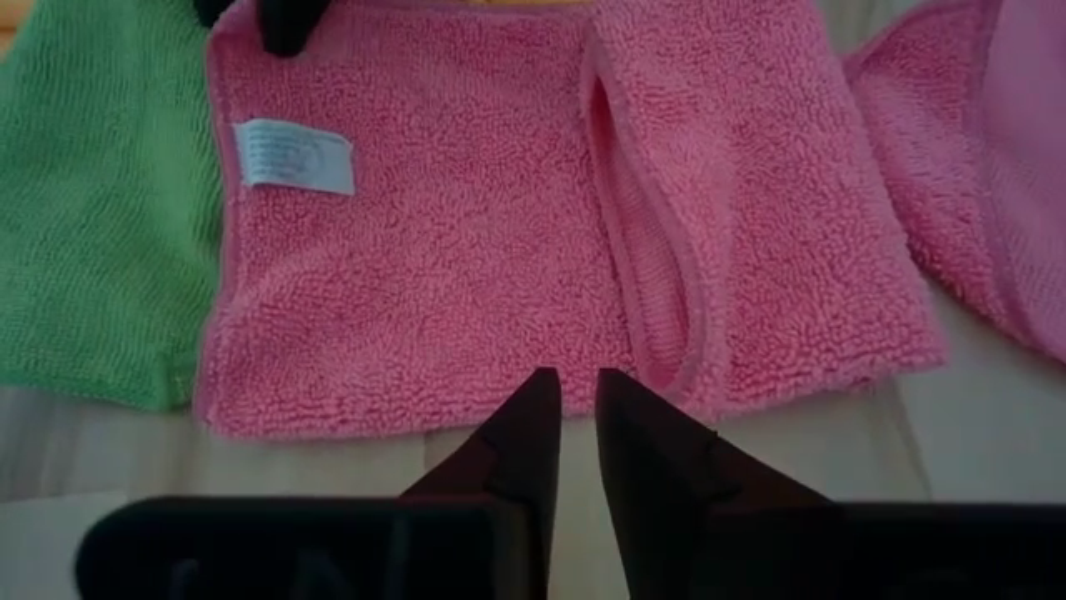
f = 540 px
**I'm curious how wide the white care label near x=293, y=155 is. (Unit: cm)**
2.0 cm

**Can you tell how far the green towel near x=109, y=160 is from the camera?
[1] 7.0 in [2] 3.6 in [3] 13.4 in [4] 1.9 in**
1

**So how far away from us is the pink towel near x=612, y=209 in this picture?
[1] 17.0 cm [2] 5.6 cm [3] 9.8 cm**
1

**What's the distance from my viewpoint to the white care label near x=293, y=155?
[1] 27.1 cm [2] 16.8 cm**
2

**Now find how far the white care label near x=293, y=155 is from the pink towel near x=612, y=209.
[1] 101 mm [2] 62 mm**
1

